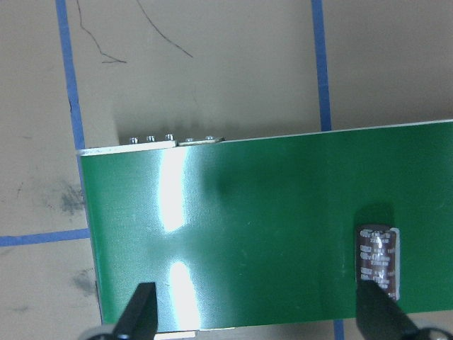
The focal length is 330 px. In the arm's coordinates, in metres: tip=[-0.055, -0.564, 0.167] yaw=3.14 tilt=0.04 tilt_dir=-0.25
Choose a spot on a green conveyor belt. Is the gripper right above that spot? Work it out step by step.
Green conveyor belt: at (239, 227)
Going straight down, the gripper lands at: (249, 231)
Error right in the picture ~ -0.008 m
Error up in the picture ~ 0.004 m
Picture right, in the arm's axes = (cos(yaw), sin(yaw)) = (cos(3.14), sin(3.14)) = (-1.000, 0.002)
Picture up, in the arm's axes = (-sin(yaw), cos(yaw)) = (-0.002, -1.000)
Move = error right * picture right + error up * picture up = -0.008 * (-1.000, 0.002) + 0.004 * (-0.002, -1.000) = (0.008, -0.004) m
Goal = tip + move = (-0.055, -0.564) + (0.008, -0.004) = (-0.047, -0.568) m
Distance to move = sqrt(0.008**2 + (-0.004)**2) = 0.009 m
Lined up (within 0.02 m)? 0.009 < 0.02, so yes
